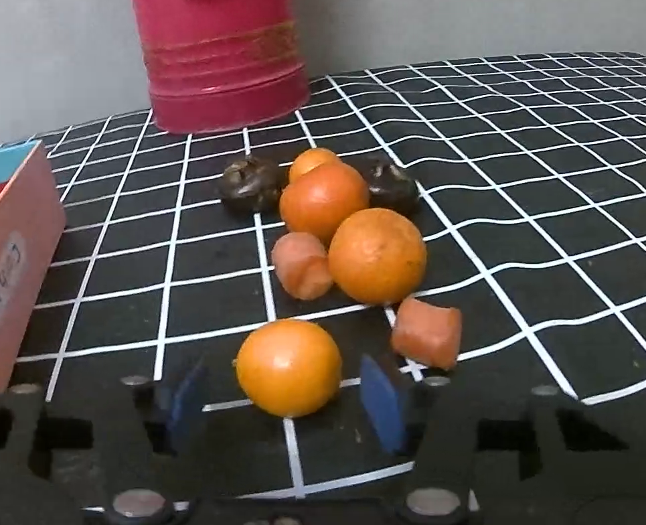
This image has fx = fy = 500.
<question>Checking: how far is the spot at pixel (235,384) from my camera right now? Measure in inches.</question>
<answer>approx. 6.8 in</answer>
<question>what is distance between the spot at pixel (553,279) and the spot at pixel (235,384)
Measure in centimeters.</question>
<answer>approx. 14.0 cm</answer>
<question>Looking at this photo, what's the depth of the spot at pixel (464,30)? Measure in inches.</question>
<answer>approx. 20.8 in</answer>
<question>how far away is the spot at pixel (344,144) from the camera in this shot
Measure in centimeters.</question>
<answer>approx. 34.4 cm</answer>
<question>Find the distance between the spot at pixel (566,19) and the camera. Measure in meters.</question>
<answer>approx. 0.539 m</answer>
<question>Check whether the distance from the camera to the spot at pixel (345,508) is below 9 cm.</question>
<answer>yes</answer>
